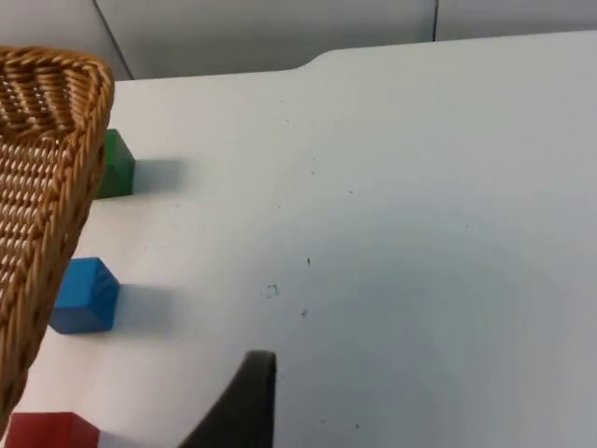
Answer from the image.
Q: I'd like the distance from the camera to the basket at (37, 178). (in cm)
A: 37.2
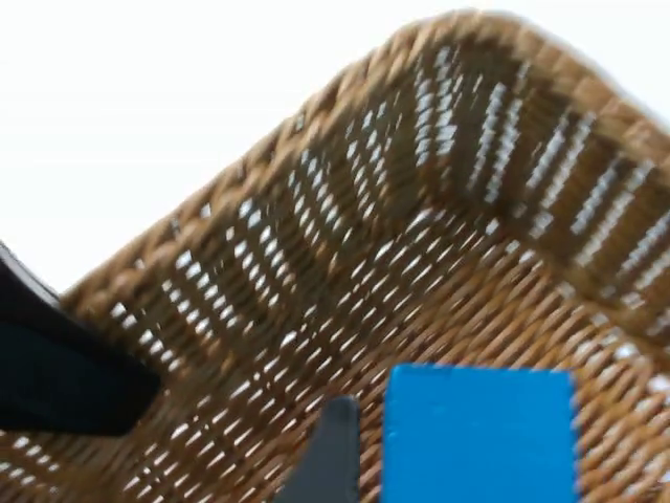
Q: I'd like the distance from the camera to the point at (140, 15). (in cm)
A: 47.4
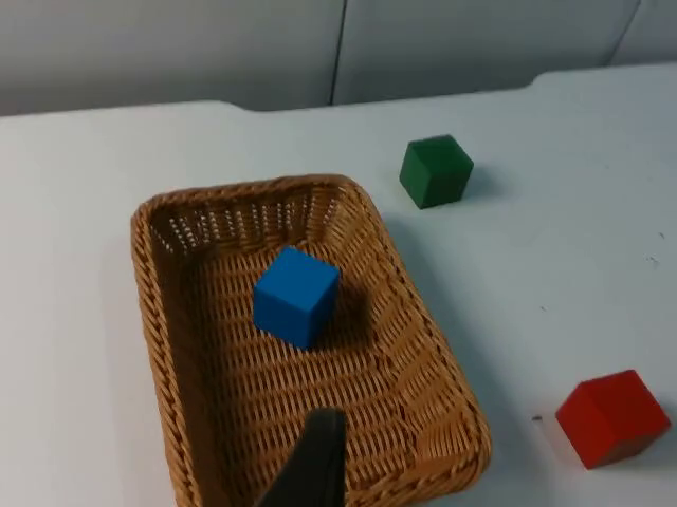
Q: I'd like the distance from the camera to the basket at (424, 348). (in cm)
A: 47.1
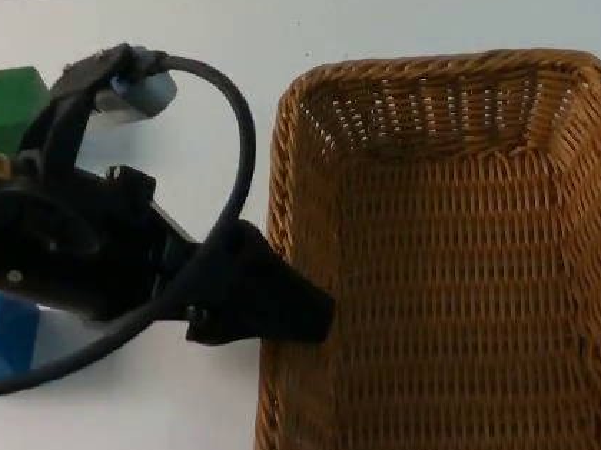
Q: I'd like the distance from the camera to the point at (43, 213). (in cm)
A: 35.1
